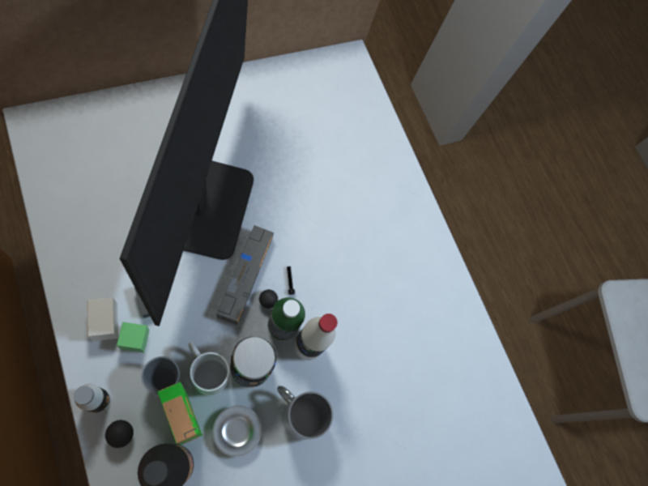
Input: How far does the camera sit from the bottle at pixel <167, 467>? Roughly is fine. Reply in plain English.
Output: The bottle at pixel <167, 467> is at a depth of 77 centimeters.
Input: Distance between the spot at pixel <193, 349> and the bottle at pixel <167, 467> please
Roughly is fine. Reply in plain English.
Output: The vector from the spot at pixel <193, 349> to the bottle at pixel <167, 467> has a length of 28 centimeters.
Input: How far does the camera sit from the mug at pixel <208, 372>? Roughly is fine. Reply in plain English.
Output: The mug at pixel <208, 372> appears at a camera distance of 108 centimeters.
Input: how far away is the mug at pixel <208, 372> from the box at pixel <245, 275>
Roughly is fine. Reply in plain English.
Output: The box at pixel <245, 275> and the mug at pixel <208, 372> are 20 centimeters apart.
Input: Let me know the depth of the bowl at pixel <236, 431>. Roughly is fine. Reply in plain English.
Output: The z-distance from the camera to the bowl at pixel <236, 431> is 105 centimeters.
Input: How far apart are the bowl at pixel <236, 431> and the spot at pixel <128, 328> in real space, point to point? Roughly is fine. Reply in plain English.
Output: Taking depth into account, the bowl at pixel <236, 431> and the spot at pixel <128, 328> are 28 centimeters apart.
